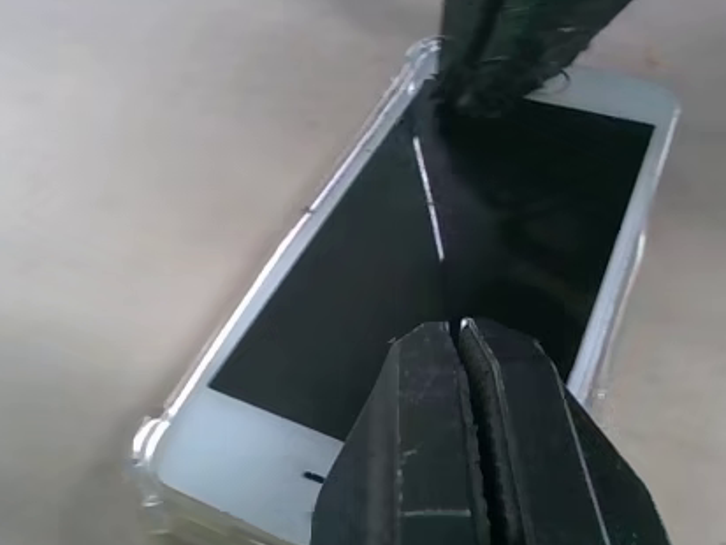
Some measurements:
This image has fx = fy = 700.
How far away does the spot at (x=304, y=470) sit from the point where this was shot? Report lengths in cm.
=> 9.5cm
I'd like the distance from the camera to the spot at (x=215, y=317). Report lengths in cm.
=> 12.0cm
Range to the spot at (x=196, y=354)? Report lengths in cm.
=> 11.5cm
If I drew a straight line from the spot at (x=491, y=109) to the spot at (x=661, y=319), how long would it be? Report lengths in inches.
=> 2.1in
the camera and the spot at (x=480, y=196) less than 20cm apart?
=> yes
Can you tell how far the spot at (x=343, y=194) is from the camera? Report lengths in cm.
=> 13.6cm
